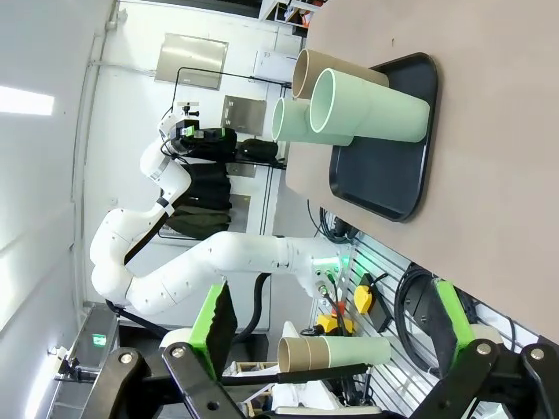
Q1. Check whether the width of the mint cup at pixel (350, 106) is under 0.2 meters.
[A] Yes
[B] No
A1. A

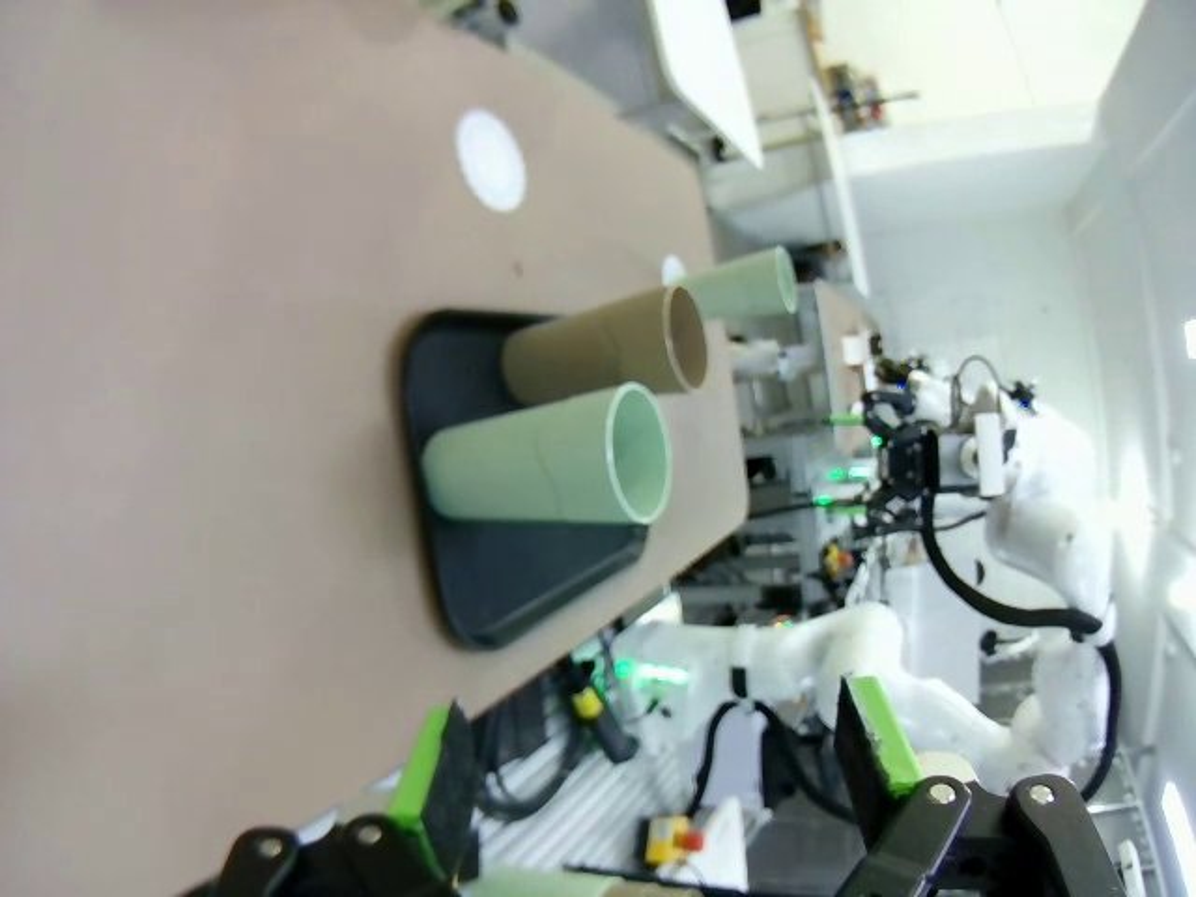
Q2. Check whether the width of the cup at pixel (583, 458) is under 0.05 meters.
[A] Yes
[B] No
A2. B

